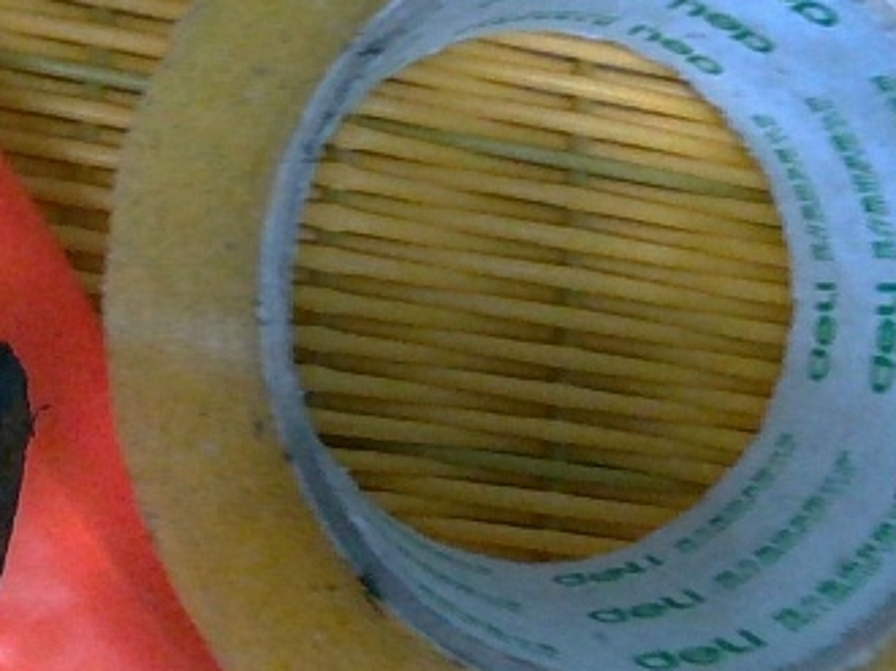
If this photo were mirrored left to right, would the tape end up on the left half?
yes

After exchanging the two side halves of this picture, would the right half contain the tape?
no

